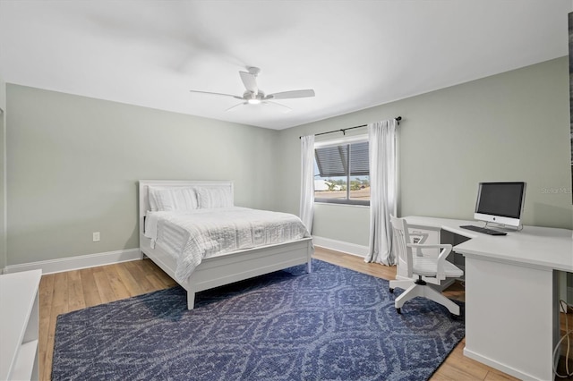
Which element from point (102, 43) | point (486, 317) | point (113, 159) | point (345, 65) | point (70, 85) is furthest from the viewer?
point (113, 159)

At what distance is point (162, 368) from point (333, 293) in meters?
1.71

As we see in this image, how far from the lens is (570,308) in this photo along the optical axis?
2.39 m

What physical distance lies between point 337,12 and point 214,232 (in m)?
2.16

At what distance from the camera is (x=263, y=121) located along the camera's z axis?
4988 millimetres

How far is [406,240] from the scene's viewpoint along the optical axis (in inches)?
94.0

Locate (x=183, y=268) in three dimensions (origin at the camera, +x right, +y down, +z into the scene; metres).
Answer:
(-0.97, 0.73, 2.43)

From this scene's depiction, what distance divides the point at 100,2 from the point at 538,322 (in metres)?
3.44

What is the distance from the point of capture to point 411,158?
11.9 ft

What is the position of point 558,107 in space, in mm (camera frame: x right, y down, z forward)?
(2609, -795, 2502)

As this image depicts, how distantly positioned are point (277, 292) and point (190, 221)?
1226mm

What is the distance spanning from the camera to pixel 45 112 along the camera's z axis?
10.9 feet

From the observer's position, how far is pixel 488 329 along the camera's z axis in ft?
5.64

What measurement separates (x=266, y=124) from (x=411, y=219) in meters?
3.33

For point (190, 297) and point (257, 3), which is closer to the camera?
point (257, 3)

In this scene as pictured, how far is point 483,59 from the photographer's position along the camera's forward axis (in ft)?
8.38

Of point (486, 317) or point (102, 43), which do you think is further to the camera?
point (102, 43)

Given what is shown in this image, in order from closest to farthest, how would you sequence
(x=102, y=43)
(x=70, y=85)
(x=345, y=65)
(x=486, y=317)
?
(x=486, y=317), (x=102, y=43), (x=345, y=65), (x=70, y=85)

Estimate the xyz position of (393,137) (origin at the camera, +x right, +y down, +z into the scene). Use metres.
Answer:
(1.53, -0.76, 3.73)

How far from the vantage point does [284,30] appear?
6.86 ft

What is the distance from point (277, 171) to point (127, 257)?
10.6ft

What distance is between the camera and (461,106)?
3145mm
